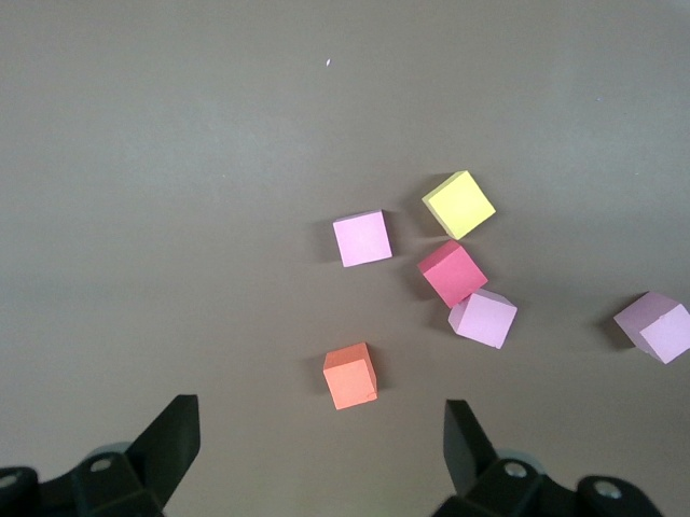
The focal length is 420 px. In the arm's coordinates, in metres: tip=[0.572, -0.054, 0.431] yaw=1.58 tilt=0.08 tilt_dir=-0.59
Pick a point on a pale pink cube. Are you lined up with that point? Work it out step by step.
Pale pink cube: at (482, 318)
Spot straight below the gripper: (353, 266)
Offset right in the image ≈ 0.167 m
Offset up in the image ≈ -0.071 m
Image right, in the arm's axes = (cos(yaw), sin(yaw)) = (cos(1.58), sin(1.58)) = (-0.009, 1.000)
Image up, in the arm's axes = (-sin(yaw), cos(yaw)) = (-1.000, -0.009)
Move = offset right × image right + offset up × image up = 0.167 × (-0.009, 1.000) + (-0.071) × (-1.000, -0.009) = (0.069, 0.168) m
New position = tip + move = (0.572, -0.054) + (0.069, 0.168) = (0.641, 0.114) m
Length of the move = √(0.069² + 0.168²) = 0.182 m
Lined up (within 0.02 m)? 0.182 ≥ 0.02, so no
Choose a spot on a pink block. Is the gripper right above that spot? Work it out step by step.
Pink block: at (451, 271)
Spot straight below the gripper: (353, 266)
Offset right in the image ≈ 0.126 m
Offset up in the image ≈ -0.008 m
Image right, in the arm's axes = (cos(yaw), sin(yaw)) = (cos(1.58), sin(1.58)) = (-0.009, 1.000)
Image up, in the arm's axes = (-sin(yaw), cos(yaw)) = (-1.000, -0.009)
Move = offset right × image right + offset up × image up = 0.126 × (-0.009, 1.000) + (-0.008) × (-1.000, -0.009) = (0.007, 0.126) m
New position = tip + move = (0.572, -0.054) + (0.007, 0.126) = (0.579, 0.072) m
Length of the move = √(0.007² + 0.126²) = 0.126 m
Lined up (within 0.02 m)? 0.126 ≥ 0.02, so no
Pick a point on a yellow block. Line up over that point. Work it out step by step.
Yellow block: at (458, 204)
Spot straight below the gripper: (353, 266)
Offset right in the image ≈ 0.133 m
Offset up in the image ≈ 0.078 m
Image right, in the arm's axes = (cos(yaw), sin(yaw)) = (cos(1.58), sin(1.58)) = (-0.009, 1.000)
Image up, in the arm's axes = (-sin(yaw), cos(yaw)) = (-1.000, -0.009)
Move = offset right × image right + offset up × image up = 0.133 × (-0.009, 1.000) + 0.078 × (-1.000, -0.009) = (-0.079, 0.132) m
New position = tip + move = (0.572, -0.054) + (-0.079, 0.132) = (0.493, 0.078) m
Length of the move = √((-0.079)² + 0.132²) = 0.154 m
Lined up before the move (within 0.02 m)? 0.154 ≥ 0.02, so no
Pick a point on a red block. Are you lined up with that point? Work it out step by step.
Red block: at (348, 371)
Spot straight below the gripper: (353, 266)
Offset right in the image ≈ -0.008 m
Offset up in the image ≈ -0.144 m
Image right, in the arm's axes = (cos(yaw), sin(yaw)) = (cos(1.58), sin(1.58)) = (-0.009, 1.000)
Image up, in the arm's axes = (-sin(yaw), cos(yaw)) = (-1.000, -0.009)
Move = offset right × image right + offset up × image up = -0.008 × (-0.009, 1.000) + (-0.144) × (-1.000, -0.009) = (0.144, -0.007) m
New position = tip + move = (0.572, -0.054) + (0.144, -0.007) = (0.716, -0.061) m
Length of the move = √(0.144² + (-0.007)²) = 0.144 m
Lined up (within 0.02 m)? 0.144 ≥ 0.02, so no
